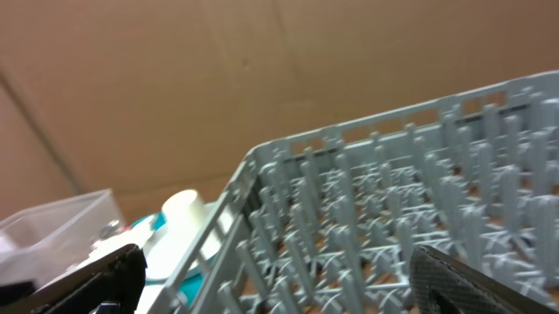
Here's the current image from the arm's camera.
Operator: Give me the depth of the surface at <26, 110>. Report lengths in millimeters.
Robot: About 867 mm
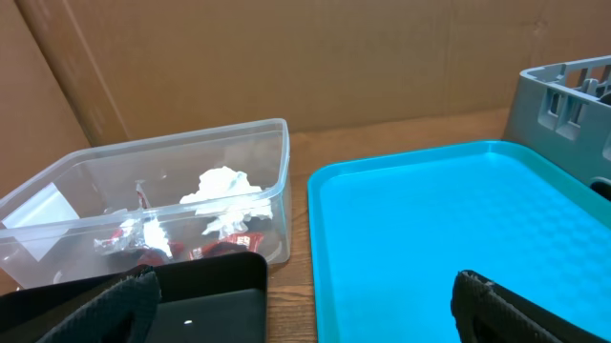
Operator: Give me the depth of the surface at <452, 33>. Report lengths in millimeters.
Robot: About 523 mm
